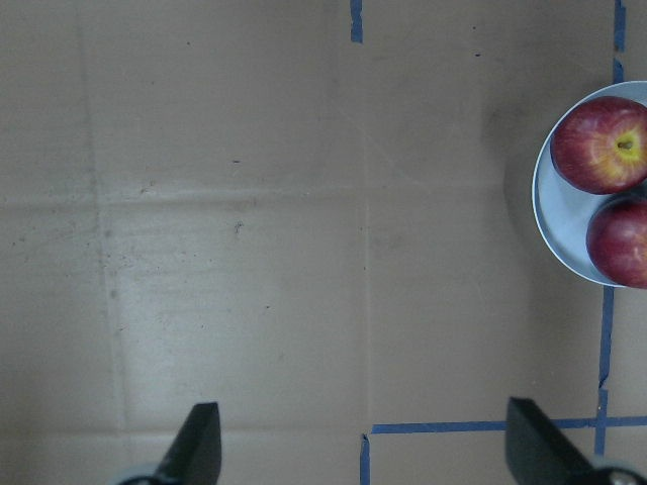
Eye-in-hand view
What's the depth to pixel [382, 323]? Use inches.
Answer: 18.0
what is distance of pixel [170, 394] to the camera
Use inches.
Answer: 18.3
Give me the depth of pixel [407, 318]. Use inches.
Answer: 17.9
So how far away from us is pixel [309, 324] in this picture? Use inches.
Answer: 18.0
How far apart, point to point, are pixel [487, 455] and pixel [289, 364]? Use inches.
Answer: 8.7
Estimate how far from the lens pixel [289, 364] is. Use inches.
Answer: 18.2
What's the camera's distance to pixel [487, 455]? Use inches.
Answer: 18.7
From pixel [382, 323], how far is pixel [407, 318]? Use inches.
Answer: 1.0
